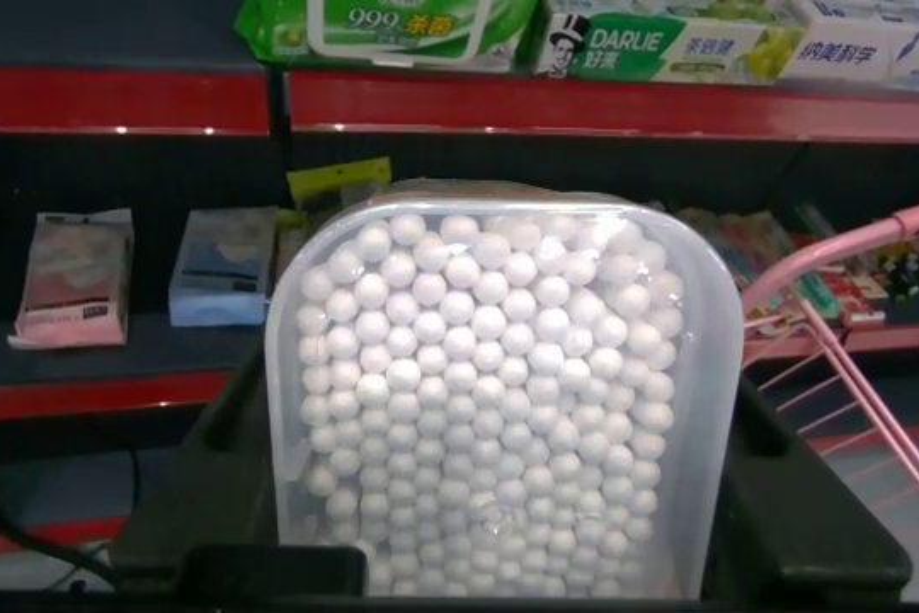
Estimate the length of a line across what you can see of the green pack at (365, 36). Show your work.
Physical size ≈ 19.5 cm
Edges: (244, 36), (521, 36)
Apparent size = 521 - 244 = 277 px
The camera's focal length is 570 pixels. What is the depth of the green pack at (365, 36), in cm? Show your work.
Depth = focal length * physical size / apparent size = 570 * 19.5 / 277 = 40.1 cm
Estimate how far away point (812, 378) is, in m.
1.225
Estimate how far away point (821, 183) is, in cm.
99.8
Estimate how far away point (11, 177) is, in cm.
77.5
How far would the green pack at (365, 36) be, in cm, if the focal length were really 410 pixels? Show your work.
Depth = focal length * physical size / apparent size = 410 * 19.5 / 277 = 28.9 cm
